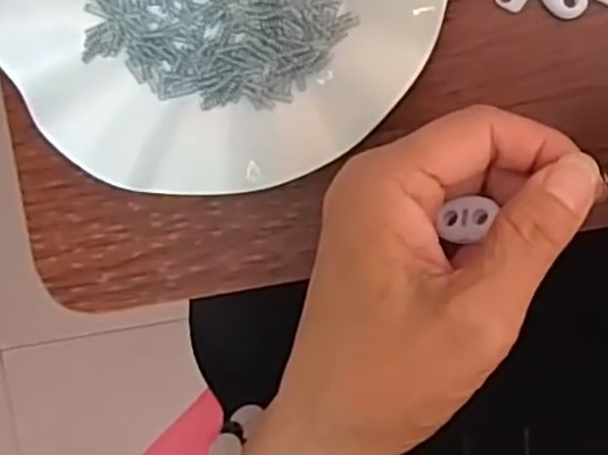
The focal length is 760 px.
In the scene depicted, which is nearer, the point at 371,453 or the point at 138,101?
the point at 371,453

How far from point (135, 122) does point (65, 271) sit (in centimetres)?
7.8

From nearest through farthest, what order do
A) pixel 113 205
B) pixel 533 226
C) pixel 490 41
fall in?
pixel 533 226, pixel 490 41, pixel 113 205

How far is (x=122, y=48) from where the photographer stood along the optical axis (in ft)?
1.037

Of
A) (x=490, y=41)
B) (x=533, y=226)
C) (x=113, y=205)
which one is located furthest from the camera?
(x=113, y=205)

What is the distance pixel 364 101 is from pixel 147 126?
0.295 feet

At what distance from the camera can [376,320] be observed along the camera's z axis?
210 millimetres

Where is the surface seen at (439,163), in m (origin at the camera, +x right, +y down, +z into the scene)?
(0.040, -0.019, 0.220)

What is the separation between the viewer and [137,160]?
0.307 meters

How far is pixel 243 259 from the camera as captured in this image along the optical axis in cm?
33.0

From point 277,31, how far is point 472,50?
79 millimetres

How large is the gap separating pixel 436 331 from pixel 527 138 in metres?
0.066

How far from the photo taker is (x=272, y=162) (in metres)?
0.288

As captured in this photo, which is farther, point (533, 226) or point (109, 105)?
point (109, 105)

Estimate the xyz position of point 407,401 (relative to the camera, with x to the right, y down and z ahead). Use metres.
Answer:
(0.028, 0.046, 0.209)

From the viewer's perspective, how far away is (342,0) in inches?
11.60

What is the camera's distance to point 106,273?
34.2 centimetres

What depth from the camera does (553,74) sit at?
291 millimetres

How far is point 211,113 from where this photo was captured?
30.8cm

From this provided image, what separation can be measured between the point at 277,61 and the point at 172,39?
0.149 ft

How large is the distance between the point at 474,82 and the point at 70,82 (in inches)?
6.43

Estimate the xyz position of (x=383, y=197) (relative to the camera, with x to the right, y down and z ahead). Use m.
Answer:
(0.023, -0.009, 0.216)
